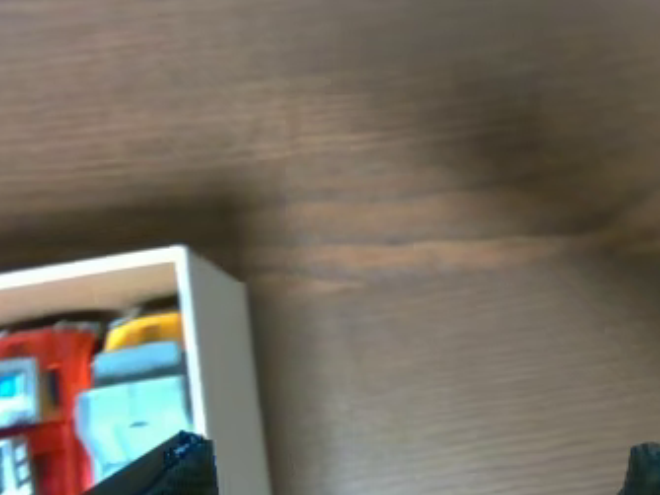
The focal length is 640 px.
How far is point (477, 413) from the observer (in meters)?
0.325

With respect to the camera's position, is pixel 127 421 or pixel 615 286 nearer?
pixel 127 421

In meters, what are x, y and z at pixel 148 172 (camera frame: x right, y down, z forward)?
(-0.100, -0.042, 0.377)

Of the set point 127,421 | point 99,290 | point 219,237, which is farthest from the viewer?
point 219,237

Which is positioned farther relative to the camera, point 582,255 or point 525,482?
point 582,255

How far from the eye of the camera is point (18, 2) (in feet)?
1.351

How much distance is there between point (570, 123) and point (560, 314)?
0.111 metres

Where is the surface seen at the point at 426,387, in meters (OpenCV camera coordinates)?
(0.051, 0.073, 0.332)

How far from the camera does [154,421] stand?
0.875 ft

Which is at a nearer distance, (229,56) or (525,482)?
(525,482)

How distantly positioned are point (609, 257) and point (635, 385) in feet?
0.229

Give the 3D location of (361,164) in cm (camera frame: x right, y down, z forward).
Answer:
(1.9, -4.7, 36.3)

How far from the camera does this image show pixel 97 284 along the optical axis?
0.292 meters

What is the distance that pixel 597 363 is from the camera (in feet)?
1.059

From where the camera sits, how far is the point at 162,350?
285 mm

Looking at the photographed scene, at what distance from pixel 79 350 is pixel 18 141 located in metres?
0.147

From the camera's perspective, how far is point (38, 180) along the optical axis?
0.384 m

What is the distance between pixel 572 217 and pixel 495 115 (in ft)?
0.242

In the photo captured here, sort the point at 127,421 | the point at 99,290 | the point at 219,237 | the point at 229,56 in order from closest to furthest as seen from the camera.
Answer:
1. the point at 127,421
2. the point at 99,290
3. the point at 219,237
4. the point at 229,56

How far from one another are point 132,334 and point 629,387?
248mm

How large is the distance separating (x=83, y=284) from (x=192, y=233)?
86 millimetres

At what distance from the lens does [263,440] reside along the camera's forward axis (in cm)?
33.3

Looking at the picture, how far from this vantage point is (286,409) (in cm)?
33.8
